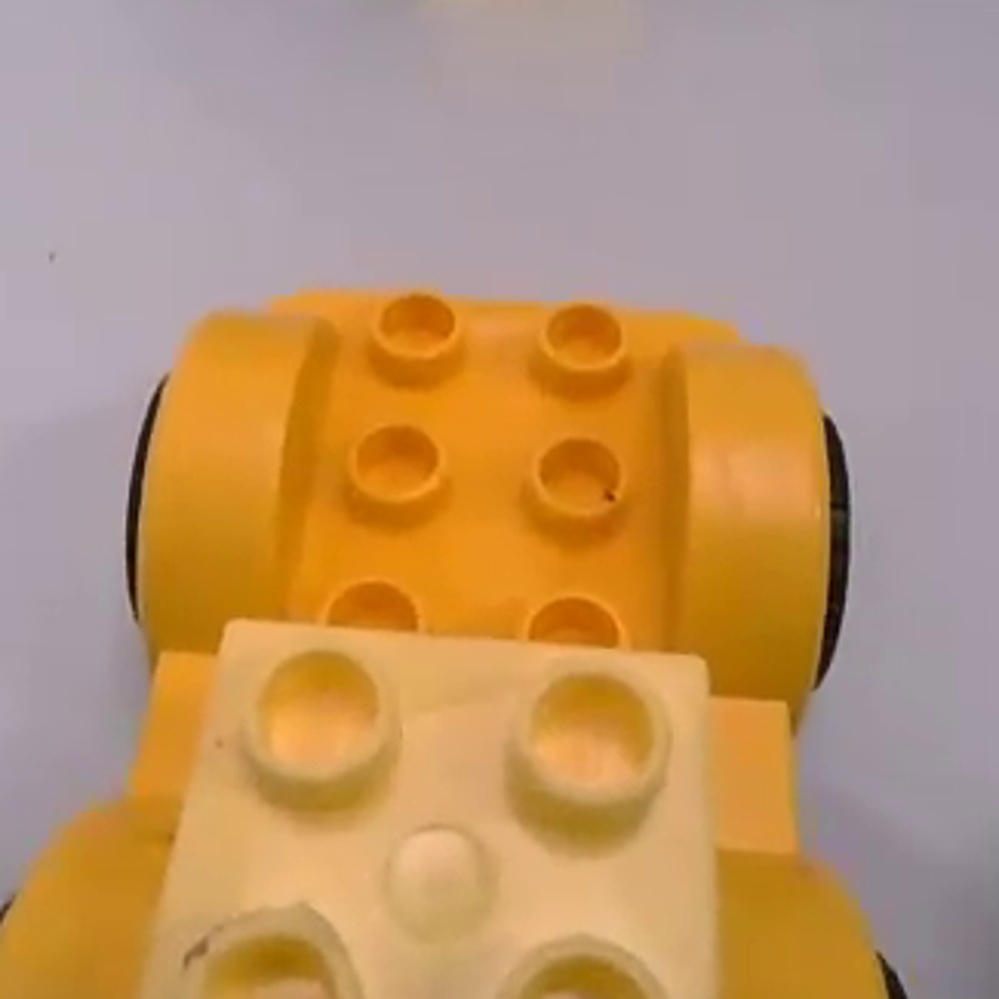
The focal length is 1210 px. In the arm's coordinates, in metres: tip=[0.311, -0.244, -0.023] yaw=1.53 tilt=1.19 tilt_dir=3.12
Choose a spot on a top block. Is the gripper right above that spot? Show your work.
Top block: pixel (438, 846)
Where the gripper would land: (475, 815)
Offset right in the image ≈ -0.002 m
Offset up in the image ≈ -0.011 m
Image right, in the arm's axes = (cos(yaw), sin(yaw)) = (cos(1.53), sin(1.53)) = (0.041, 0.999)
Image up, in the arm's axes = (-sin(yaw), cos(yaw)) = (-0.999, 0.041)
Move = offset right × image right + offset up × image up = -0.002 × (0.041, 0.999) + (-0.011) × (-0.999, 0.041) = (0.011, -0.002) m
Target = tip + move = (0.311, -0.244) + (0.011, -0.002) = (0.322, -0.246) m
Length of the move = √(0.011² + (-0.002)²) = 0.011 m
Lined up (within 0.02 m)? 0.011 < 0.02, so yes
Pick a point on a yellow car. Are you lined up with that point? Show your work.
Yellow car: pixel (490, 465)
Where the gripper would land: (475, 815)
Offset right in the image ≈ 0.002 m
Offset up in the image ≈ 0.029 m
Image right, in the arm's axes = (cos(yaw), sin(yaw)) = (cos(1.53), sin(1.53)) = (0.041, 0.999)
Image up, in the arm's axes = (-sin(yaw), cos(yaw)) = (-0.999, 0.041)
Move = offset right × image right + offset up × image up = 0.002 × (0.041, 0.999) + 0.029 × (-0.999, 0.041) = (-0.029, 0.003) m
Target = tip + move = (0.311, -0.244) + (-0.029, 0.003) = (0.282, -0.241) m
Length of the move = √((-0.029)² + 0.003²) = 0.029 m
Lined up (within 0.02 m)? 0.029 ≥ 0.02, so no
